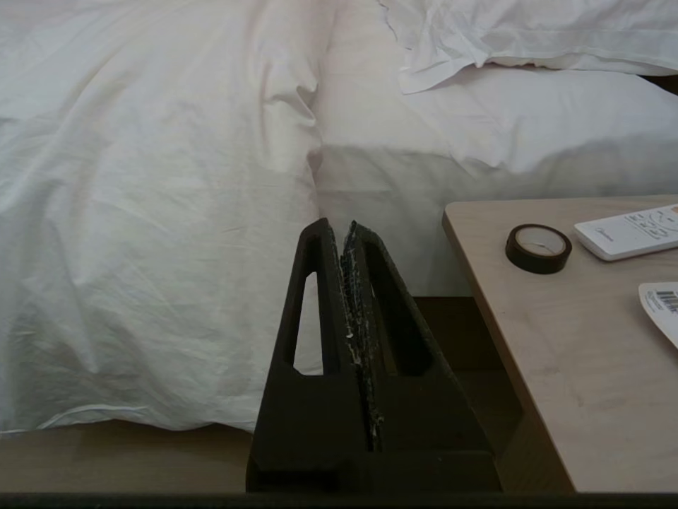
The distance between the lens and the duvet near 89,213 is 44.5 centimetres.
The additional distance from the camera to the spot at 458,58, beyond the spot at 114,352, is 10.0 centimetres.
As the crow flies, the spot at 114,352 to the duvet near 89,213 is 14.8 centimetres.
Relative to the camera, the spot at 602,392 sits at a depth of 33.8 centimetres.
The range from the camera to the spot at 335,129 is 52.6 centimetres.
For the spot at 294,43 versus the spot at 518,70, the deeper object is the spot at 518,70.
